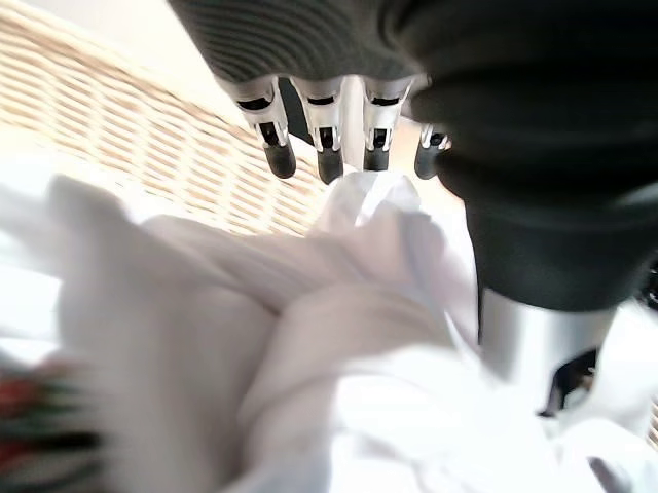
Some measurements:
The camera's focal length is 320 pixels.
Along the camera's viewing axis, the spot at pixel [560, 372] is 6.7 centimetres out.
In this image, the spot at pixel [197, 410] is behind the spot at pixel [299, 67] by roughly 2.4 centimetres.
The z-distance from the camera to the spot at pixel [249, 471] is 8.5 centimetres.
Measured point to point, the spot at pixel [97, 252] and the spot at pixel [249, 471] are 9.0 centimetres apart.
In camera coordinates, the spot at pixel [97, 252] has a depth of 11.4 centimetres.
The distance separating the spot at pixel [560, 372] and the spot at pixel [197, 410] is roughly 11.4 centimetres.
